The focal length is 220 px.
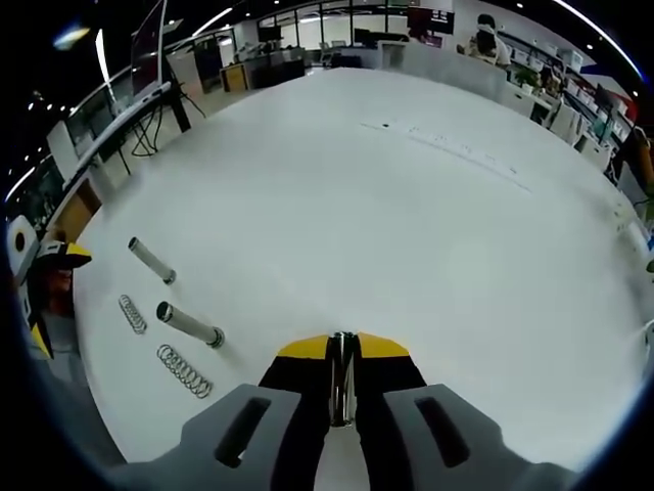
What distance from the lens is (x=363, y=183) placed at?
22.2cm

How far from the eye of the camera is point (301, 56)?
3.807m

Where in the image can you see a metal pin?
[341,377]

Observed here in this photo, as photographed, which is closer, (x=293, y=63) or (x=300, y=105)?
(x=300, y=105)

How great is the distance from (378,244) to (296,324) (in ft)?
0.292

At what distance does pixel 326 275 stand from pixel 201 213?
6.57 inches

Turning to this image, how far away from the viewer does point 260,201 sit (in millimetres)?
217

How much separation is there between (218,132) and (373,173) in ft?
1.168

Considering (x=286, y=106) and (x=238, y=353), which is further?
(x=286, y=106)

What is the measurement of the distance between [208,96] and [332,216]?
254.25 inches

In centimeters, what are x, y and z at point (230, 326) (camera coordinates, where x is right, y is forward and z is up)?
(-7.8, 13.8, -6.3)

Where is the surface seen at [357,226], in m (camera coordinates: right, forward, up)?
(0.018, 0.187, 0.013)

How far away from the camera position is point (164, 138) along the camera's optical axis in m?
2.473

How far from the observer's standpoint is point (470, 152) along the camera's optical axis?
0.865 feet

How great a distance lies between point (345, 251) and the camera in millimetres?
173

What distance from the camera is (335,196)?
21.2cm

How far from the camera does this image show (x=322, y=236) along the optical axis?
183 millimetres

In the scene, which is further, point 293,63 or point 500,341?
point 293,63
